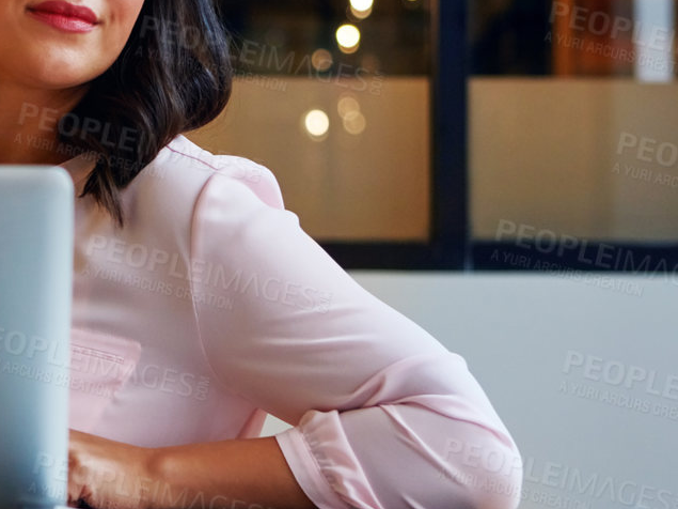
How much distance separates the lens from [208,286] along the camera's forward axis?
131 centimetres

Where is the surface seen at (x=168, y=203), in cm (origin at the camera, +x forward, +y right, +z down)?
(133, -15, -5)

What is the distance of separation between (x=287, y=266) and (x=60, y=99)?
0.35 m

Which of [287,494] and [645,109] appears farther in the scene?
[645,109]

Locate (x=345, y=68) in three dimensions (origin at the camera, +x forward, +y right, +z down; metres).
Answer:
(5.70, 0.02, -0.71)

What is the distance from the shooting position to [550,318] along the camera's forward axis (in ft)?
10.4

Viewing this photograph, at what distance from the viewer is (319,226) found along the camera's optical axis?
3.95 metres

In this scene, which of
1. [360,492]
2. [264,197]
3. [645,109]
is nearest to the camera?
[360,492]

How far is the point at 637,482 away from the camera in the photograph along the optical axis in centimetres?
324

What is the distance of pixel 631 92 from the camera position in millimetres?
3798

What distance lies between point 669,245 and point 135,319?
7.40ft

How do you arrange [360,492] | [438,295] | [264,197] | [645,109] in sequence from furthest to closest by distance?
1. [645,109]
2. [438,295]
3. [264,197]
4. [360,492]

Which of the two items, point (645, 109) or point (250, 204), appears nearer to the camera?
point (250, 204)

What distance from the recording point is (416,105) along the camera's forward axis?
12.6 feet

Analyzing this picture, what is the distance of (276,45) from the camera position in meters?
5.76

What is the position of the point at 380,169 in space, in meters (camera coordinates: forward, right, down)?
(3.87, 0.11, -0.22)

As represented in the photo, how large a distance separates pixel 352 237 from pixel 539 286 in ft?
2.78

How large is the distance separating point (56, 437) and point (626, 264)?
264 cm

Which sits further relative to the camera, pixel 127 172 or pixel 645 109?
pixel 645 109

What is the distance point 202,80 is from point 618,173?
248 cm

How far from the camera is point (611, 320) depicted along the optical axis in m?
3.21

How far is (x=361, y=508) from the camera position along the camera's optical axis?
1.20 m

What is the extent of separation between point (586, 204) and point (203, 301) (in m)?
2.61
